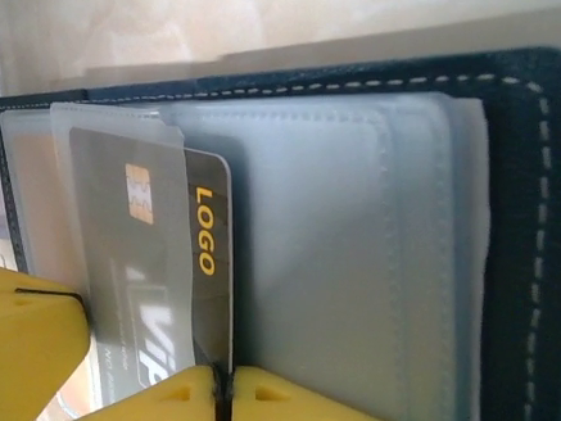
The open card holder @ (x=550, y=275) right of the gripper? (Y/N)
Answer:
Y.
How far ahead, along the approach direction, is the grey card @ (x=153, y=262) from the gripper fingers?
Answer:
17 mm.
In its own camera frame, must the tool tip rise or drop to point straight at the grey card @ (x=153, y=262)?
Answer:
Up.
